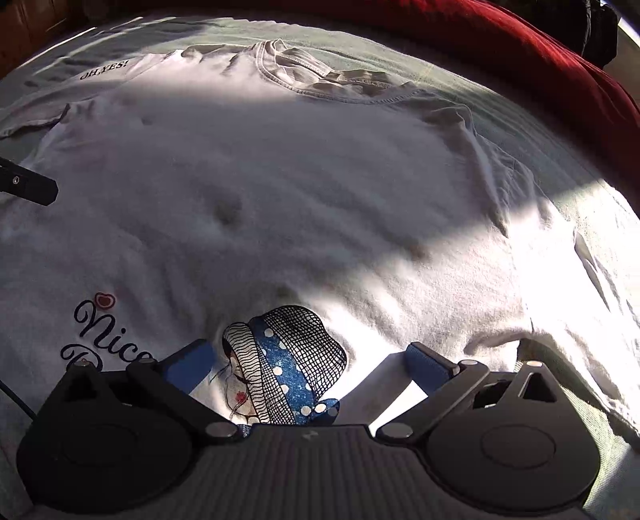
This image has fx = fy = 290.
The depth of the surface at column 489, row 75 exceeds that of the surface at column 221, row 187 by 16.5 centimeters.
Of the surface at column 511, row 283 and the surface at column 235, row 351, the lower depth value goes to the surface at column 235, row 351.
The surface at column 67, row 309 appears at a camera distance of 13.7 centimeters.
